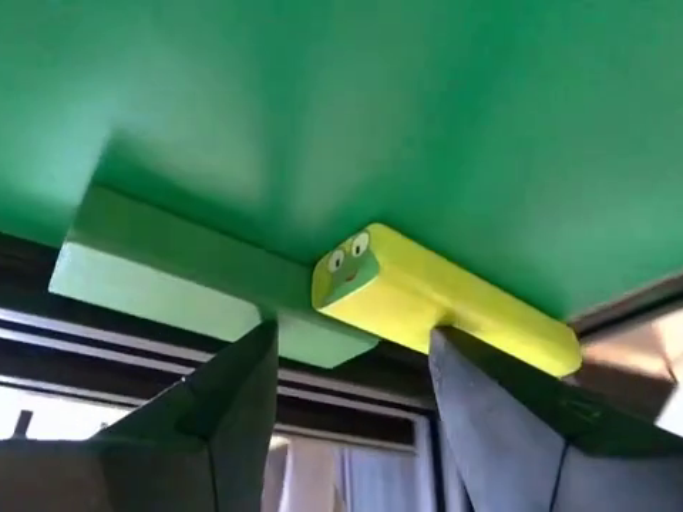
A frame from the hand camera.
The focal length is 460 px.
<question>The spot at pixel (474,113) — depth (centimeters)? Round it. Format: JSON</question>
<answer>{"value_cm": 7}</answer>
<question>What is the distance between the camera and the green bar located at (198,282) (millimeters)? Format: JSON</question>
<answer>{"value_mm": 95}</answer>
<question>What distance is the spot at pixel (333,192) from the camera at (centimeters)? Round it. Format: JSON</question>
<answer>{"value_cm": 9}</answer>
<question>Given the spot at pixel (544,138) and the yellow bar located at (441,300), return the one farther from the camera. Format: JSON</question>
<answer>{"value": "yellow bar located at (441,300)"}</answer>
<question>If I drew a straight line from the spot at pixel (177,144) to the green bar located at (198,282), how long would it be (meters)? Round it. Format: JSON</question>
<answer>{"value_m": 0.03}</answer>
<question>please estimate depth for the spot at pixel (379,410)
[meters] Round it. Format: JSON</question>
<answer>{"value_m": 0.15}</answer>
